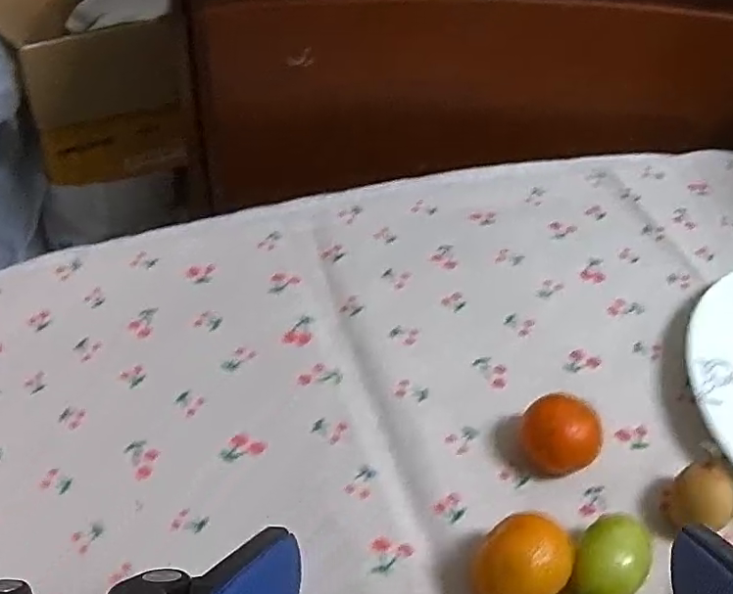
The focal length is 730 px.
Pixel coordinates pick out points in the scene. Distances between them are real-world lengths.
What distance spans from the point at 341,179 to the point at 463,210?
4.07 inches

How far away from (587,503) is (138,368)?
0.665 feet

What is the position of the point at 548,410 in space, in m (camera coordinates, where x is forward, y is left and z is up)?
(0.271, -0.069, -0.043)

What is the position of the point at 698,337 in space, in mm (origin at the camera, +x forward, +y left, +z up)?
(314, -153, -17)

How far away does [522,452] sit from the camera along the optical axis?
0.933 feet

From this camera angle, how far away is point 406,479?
0.275 meters

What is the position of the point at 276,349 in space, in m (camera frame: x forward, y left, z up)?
(0.329, 0.041, -0.023)

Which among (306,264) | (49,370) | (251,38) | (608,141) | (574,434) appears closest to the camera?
(574,434)

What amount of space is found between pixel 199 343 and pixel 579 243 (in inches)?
8.17

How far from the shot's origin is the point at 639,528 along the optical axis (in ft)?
0.766

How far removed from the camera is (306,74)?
42.5 cm

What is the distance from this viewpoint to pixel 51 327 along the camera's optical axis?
340 millimetres

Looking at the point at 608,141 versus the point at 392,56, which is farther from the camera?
the point at 608,141

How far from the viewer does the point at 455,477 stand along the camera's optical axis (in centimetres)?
27.5

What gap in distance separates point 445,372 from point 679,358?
0.375ft

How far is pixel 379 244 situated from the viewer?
0.383m

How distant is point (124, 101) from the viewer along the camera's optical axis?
0.549 meters

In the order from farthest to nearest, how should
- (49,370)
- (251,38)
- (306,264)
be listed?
1. (251,38)
2. (306,264)
3. (49,370)

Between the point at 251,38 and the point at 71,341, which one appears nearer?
the point at 71,341

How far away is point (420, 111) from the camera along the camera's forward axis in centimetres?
44.9

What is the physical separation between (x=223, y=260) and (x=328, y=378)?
0.099 metres

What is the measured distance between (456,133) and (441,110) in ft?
0.069

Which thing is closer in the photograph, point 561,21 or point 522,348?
point 522,348
